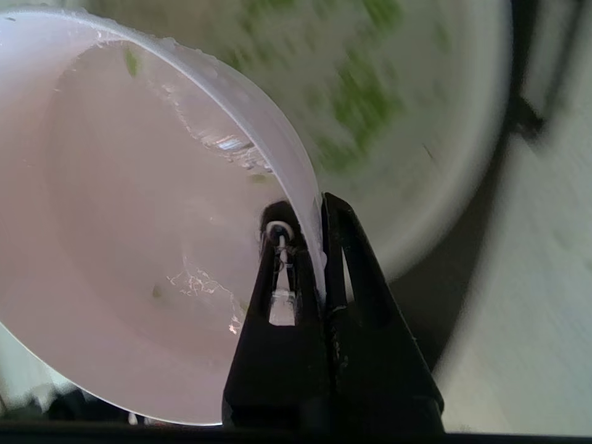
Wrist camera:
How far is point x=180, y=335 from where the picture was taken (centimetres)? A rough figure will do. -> Around 20 cm.
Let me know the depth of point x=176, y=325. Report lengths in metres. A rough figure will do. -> Somewhere near 0.20 m.
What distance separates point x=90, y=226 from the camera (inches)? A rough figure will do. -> Somewhere near 8 in.
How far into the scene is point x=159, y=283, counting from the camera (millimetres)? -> It's roughly 203 mm from the lens.
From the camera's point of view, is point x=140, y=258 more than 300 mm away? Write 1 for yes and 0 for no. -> 0
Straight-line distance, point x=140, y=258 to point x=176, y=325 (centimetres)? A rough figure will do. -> My estimate is 4 cm.
